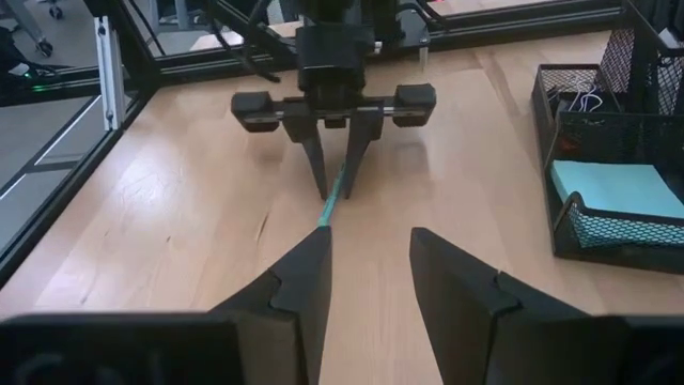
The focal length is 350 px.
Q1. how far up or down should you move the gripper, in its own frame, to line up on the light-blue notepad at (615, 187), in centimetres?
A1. down by 3.1 cm

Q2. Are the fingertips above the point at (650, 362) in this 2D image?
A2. yes

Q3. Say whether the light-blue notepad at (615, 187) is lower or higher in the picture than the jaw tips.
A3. higher

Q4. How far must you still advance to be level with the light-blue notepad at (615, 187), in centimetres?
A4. 14.3 cm

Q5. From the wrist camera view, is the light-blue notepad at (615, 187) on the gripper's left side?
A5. no

